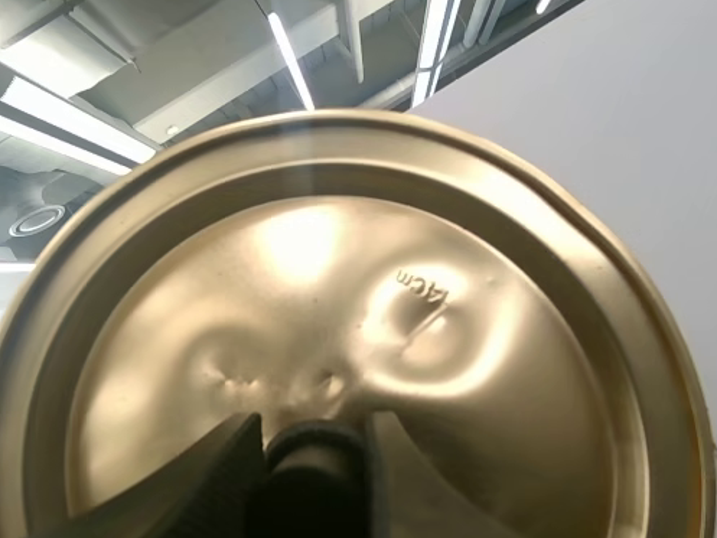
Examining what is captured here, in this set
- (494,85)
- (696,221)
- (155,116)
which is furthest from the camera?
(155,116)

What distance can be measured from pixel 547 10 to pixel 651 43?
3.983m

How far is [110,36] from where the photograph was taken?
2784mm

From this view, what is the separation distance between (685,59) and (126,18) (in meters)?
2.861

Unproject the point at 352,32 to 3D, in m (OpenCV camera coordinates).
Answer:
(-0.034, -1.498, 3.625)

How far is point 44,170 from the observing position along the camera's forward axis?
335.3cm

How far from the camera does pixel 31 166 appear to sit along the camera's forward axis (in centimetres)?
324.2

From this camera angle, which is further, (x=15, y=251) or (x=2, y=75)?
(x=15, y=251)

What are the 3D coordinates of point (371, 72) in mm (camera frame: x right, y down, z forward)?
(96, -1407, 4101)

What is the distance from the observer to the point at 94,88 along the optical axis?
10.005ft

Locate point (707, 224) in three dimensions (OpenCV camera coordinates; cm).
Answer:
(25.4, -3.3, 40.1)

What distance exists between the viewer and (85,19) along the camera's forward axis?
262.9 centimetres

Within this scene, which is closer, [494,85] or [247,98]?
[494,85]

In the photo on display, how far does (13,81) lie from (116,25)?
1045 millimetres

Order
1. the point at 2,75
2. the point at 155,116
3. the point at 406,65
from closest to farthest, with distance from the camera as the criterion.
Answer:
the point at 2,75 < the point at 155,116 < the point at 406,65

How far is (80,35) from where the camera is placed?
106.35 inches

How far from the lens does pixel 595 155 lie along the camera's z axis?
43.7 cm

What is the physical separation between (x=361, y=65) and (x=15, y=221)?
98.11 inches

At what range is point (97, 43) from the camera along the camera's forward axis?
279.1 cm

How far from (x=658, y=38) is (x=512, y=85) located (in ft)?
0.394

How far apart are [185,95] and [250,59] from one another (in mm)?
449

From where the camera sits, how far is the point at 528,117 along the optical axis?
0.458 meters

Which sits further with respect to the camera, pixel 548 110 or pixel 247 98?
pixel 247 98
